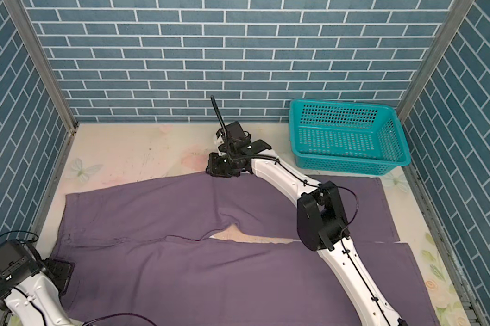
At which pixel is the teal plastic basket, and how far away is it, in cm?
(336, 139), 119.2 cm
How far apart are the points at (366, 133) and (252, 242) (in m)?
0.595
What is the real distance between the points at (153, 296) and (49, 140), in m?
0.636
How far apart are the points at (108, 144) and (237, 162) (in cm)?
54.0
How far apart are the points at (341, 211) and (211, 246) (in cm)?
37.1
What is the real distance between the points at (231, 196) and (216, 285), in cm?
27.1
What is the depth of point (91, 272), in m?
0.874
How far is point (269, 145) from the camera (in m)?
0.853
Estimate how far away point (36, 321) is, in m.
0.472
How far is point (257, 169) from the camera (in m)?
0.826
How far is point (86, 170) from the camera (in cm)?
110.0
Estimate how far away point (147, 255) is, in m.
0.906
